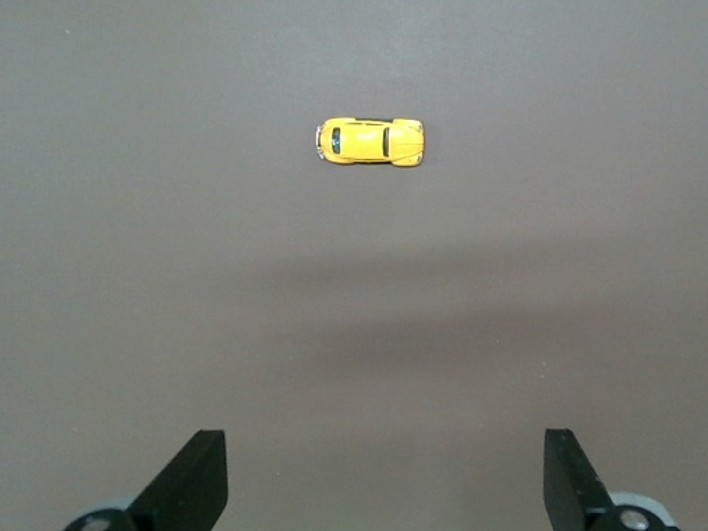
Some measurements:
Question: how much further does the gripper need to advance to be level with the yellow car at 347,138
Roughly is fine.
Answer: 39 centimeters along the approach axis.

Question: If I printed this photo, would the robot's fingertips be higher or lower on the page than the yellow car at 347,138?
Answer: The robot's fingertips are lower in the photo.

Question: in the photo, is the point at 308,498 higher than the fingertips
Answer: No.

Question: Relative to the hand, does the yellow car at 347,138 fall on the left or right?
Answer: The yellow car at 347,138? left.

